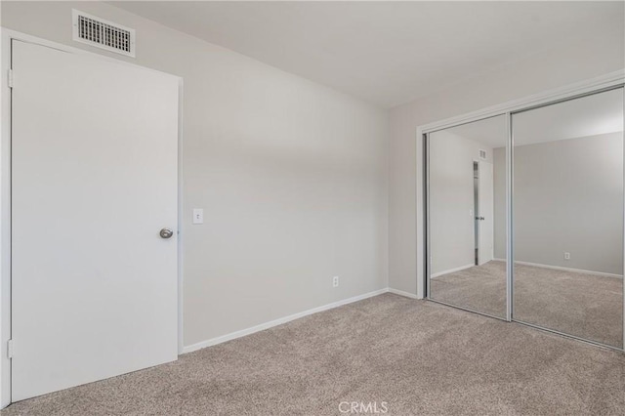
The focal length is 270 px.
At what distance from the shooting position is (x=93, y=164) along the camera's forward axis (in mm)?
1804

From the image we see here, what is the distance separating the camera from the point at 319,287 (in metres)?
3.10

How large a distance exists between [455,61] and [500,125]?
0.85 meters

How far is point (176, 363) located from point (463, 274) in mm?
3164

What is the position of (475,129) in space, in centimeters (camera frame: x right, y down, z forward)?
(184, -89, 311)

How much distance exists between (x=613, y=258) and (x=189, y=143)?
3.62 meters

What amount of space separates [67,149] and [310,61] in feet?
6.71

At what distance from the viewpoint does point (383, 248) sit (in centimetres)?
381

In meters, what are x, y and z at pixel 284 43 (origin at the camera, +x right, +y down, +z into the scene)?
(-0.24, -1.41, 2.34)

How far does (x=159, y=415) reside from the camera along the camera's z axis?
1507 mm

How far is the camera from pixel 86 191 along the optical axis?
1784mm

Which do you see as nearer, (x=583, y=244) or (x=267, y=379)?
(x=267, y=379)

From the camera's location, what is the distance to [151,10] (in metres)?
1.94

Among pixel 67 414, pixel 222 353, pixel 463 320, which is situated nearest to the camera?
pixel 67 414

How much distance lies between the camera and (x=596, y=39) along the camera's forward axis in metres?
2.22

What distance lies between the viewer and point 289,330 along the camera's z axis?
2.60 metres

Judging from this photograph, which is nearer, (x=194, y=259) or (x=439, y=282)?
(x=194, y=259)

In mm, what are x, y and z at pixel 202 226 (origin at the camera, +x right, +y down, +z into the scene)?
(-915, 150, 2283)

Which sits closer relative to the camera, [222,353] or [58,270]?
[58,270]

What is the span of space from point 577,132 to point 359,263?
8.21 feet

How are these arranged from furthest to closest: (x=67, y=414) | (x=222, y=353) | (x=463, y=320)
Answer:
(x=463, y=320) > (x=222, y=353) > (x=67, y=414)

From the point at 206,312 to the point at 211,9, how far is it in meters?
2.32

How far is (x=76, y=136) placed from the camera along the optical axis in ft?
5.76
